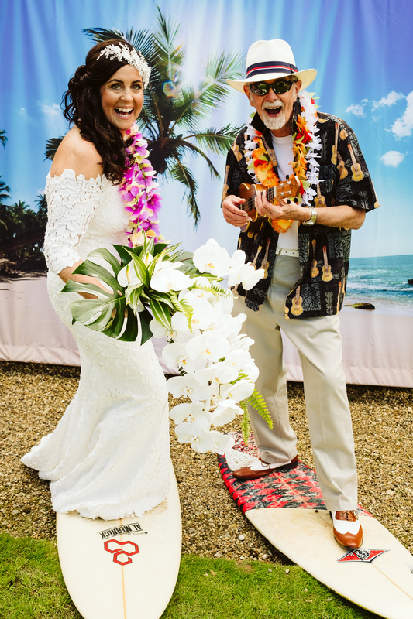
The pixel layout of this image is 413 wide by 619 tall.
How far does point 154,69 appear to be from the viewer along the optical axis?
4.00 m

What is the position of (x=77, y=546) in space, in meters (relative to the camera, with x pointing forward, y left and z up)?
(2.14, 0.55, -1.00)

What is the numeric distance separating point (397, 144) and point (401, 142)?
1.4 inches

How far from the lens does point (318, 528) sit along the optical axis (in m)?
2.36

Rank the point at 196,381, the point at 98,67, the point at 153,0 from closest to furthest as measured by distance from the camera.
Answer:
1. the point at 196,381
2. the point at 98,67
3. the point at 153,0

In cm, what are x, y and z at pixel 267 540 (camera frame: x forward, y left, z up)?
(239, -29, -109)

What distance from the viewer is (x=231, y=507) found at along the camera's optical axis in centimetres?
264

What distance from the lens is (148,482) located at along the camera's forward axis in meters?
2.35

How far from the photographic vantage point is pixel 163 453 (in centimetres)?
239

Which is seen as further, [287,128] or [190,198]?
[190,198]

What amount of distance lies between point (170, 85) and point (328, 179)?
229 cm

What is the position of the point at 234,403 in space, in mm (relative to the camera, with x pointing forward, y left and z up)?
(1139, -63, -211)

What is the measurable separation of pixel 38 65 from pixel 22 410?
109 inches

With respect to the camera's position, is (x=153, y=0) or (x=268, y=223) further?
(x=153, y=0)

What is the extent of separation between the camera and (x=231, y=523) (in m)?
2.52

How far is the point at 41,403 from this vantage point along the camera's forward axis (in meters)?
4.00

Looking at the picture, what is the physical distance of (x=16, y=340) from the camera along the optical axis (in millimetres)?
4527

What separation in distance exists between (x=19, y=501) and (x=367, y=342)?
9.21 ft

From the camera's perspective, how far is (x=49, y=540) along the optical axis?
7.68 ft

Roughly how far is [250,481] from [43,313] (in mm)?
2532

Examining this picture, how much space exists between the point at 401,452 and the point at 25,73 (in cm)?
408

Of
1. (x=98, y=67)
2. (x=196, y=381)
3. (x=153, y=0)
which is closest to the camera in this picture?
(x=196, y=381)

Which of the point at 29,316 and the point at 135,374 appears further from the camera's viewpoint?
the point at 29,316
